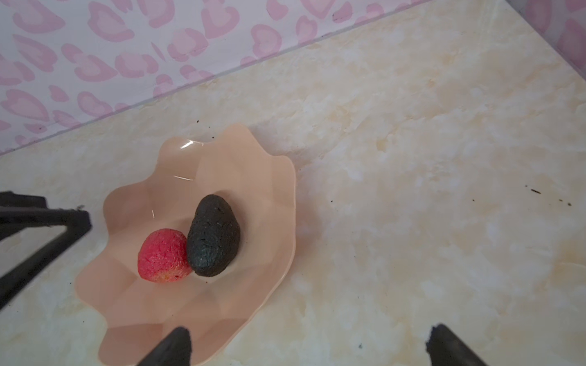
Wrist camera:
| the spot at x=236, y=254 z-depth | 0.313 m. |
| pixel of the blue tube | Not found. |
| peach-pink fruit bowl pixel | x=257, y=176 |
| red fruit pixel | x=165, y=254 |
